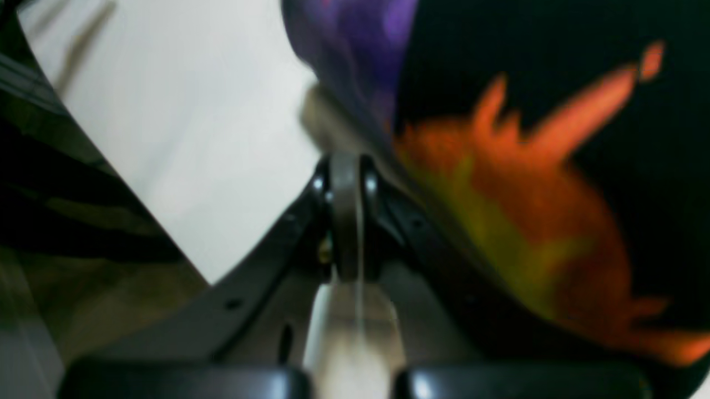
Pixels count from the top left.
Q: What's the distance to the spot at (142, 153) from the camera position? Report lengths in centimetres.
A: Roughly 18.2 cm.
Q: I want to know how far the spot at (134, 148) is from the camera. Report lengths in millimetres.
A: Roughly 185 mm.
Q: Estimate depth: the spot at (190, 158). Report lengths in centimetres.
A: Roughly 17.0 cm.
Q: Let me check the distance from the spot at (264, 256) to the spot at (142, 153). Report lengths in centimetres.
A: Roughly 15.9 cm.
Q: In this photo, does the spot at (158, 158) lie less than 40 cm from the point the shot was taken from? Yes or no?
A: Yes.
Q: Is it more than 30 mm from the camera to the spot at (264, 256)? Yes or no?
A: Yes.
